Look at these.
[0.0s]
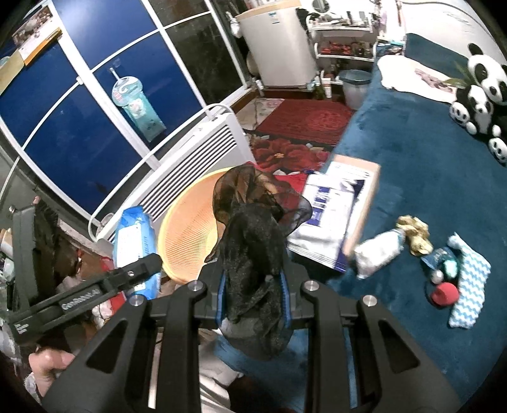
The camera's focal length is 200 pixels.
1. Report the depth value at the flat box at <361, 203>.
0.25 m
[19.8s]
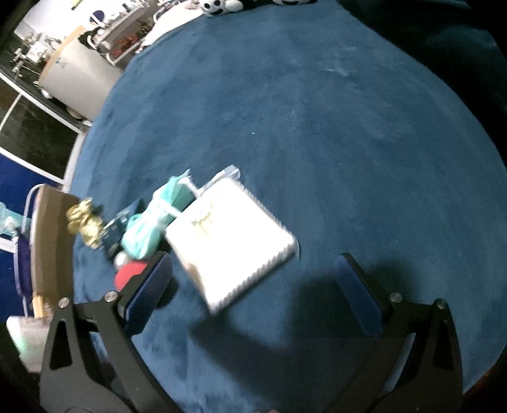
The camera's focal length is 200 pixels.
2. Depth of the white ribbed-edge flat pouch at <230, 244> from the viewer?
0.12 m
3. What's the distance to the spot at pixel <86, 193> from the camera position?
0.23 m
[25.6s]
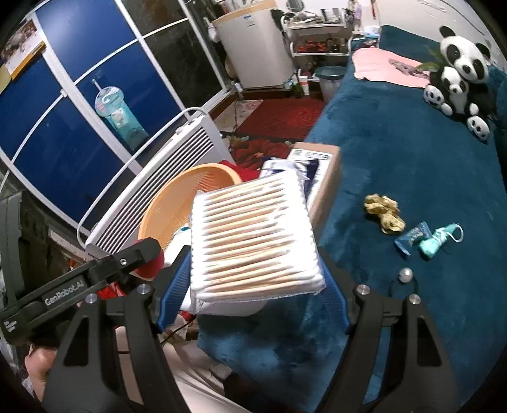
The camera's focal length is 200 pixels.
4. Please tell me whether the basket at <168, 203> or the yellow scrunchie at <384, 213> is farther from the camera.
the basket
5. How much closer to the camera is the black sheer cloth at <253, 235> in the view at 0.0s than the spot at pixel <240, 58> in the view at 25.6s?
1.26 m
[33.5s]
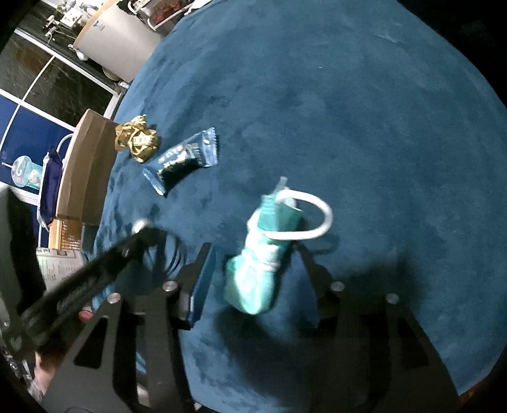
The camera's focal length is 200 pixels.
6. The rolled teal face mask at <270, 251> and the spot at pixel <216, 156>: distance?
0.10 m
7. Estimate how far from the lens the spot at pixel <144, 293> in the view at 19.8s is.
0.08 m
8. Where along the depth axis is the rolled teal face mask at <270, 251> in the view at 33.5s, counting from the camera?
0.11 m
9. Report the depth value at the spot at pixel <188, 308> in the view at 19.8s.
0.13 m
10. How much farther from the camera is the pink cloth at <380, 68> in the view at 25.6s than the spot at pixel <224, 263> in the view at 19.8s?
0.49 m
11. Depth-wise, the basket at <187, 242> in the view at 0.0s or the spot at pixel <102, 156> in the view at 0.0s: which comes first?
the basket at <187, 242> in the view at 0.0s
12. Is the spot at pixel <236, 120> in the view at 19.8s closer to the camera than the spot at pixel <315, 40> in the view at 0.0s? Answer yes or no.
yes
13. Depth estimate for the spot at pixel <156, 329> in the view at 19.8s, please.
0.13 m
